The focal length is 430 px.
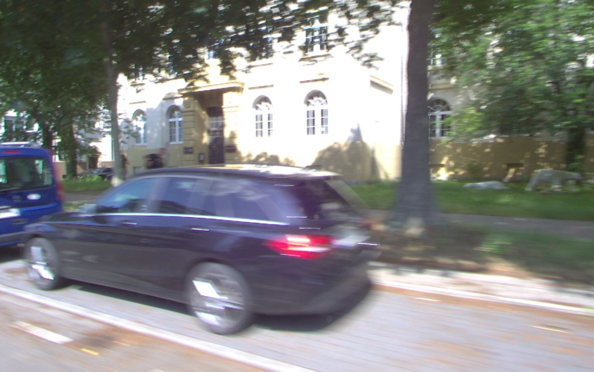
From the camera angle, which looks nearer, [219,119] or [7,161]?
[7,161]

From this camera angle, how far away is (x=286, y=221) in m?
3.58

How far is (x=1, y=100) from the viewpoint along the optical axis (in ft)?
71.3

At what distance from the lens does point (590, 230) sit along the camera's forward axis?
8.09 metres

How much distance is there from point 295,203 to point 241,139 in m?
20.4

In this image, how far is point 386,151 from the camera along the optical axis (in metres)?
23.8

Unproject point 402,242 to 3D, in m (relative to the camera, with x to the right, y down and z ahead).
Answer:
(1.61, 0.83, 6.64)

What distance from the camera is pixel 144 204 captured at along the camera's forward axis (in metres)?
4.45

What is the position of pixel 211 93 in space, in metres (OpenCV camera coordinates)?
(-5.07, -5.29, 25.32)

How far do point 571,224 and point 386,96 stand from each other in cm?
1645

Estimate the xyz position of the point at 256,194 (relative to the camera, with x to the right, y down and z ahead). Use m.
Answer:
(-0.37, 0.07, 3.91)

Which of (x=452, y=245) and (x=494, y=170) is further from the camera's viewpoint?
(x=494, y=170)

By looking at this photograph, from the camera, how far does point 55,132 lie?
68.5 ft

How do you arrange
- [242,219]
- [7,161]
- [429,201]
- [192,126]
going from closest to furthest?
1. [242,219]
2. [429,201]
3. [7,161]
4. [192,126]

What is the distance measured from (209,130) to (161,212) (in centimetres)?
2201

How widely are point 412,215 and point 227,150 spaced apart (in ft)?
59.4

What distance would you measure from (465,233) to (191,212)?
4.37 metres

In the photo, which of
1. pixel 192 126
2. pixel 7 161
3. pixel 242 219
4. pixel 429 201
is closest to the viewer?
pixel 242 219

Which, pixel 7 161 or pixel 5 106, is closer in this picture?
pixel 7 161

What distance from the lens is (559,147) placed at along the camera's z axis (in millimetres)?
21931

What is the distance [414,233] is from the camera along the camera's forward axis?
6.74 metres

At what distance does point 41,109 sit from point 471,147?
23.0 m

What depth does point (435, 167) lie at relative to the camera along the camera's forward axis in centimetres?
707
